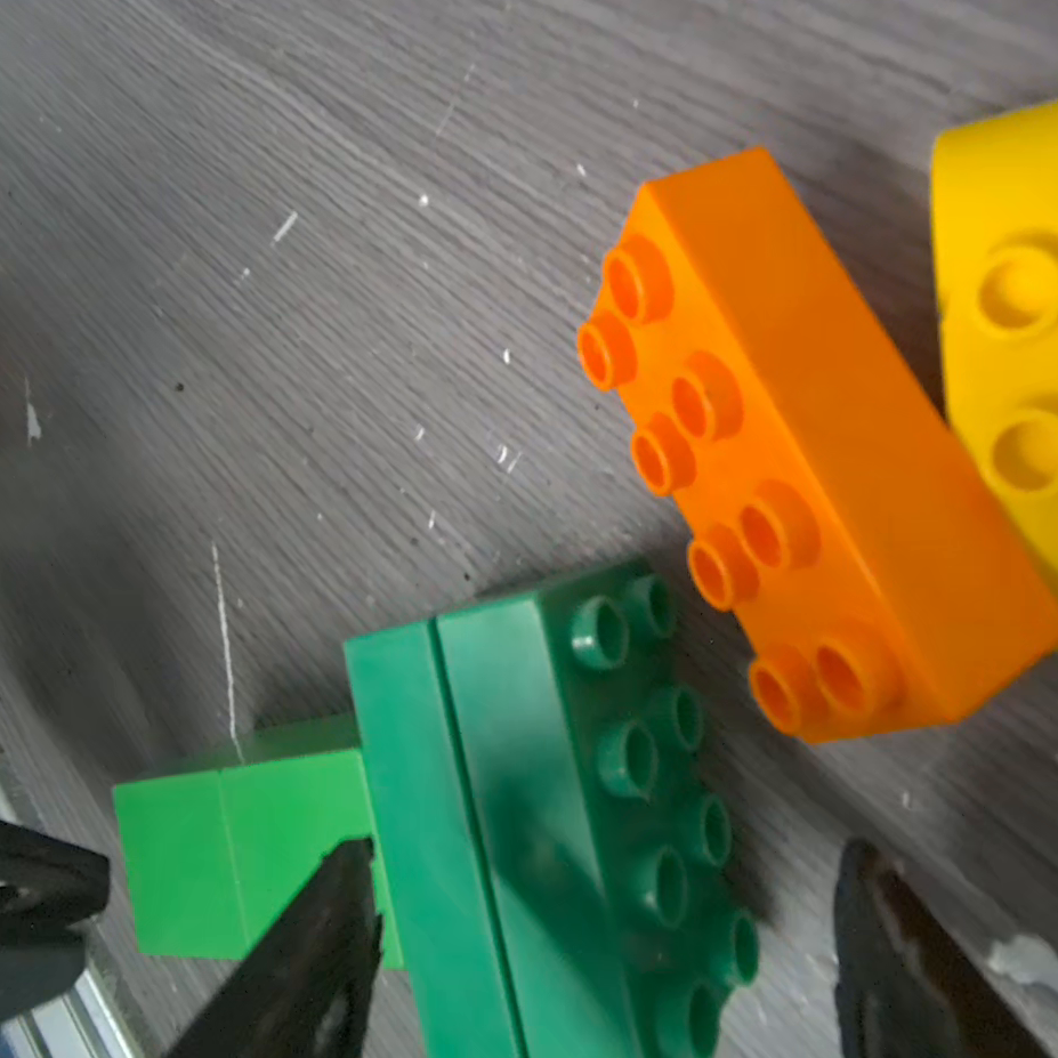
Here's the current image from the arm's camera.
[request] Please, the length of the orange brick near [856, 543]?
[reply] About 6.3cm, I think.
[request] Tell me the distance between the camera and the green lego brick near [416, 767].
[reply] Approximately 11.3cm.
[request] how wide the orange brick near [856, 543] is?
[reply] Something like 3.4cm.
